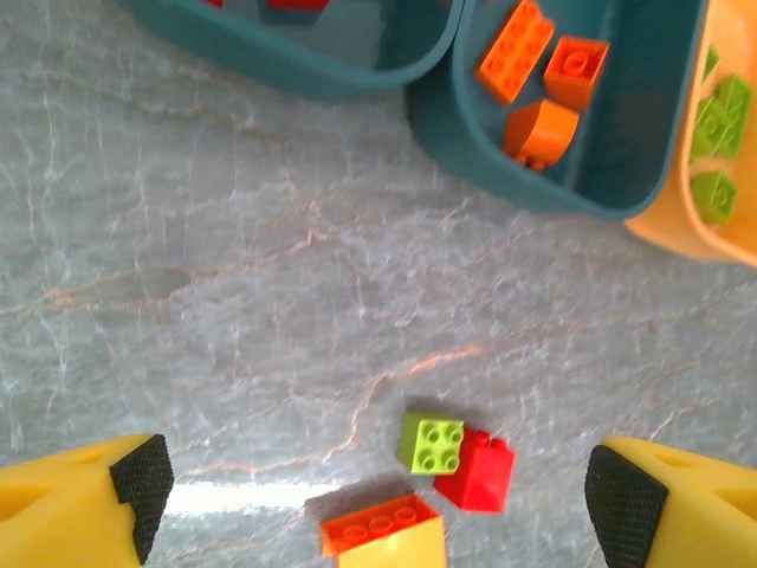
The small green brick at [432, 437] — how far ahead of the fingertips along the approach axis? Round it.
14 cm
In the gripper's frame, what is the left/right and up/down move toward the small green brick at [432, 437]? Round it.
Right: 3 cm, then down: 13 cm
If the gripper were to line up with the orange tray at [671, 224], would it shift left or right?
Right
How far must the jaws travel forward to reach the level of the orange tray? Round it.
23 cm
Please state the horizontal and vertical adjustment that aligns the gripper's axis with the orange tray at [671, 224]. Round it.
Right: 20 cm, then down: 3 cm
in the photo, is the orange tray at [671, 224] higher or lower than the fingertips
Higher
